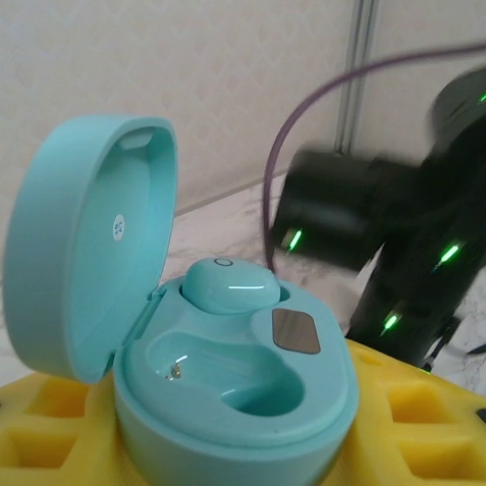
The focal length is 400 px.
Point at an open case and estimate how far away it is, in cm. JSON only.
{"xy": [215, 415], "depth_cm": 5.2}
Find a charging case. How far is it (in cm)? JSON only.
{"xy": [215, 445], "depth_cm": 5.0}
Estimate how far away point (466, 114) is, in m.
0.178
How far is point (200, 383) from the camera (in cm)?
6.4
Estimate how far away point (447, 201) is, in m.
0.190
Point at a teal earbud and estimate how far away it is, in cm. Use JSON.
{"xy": [230, 285], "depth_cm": 7.9}
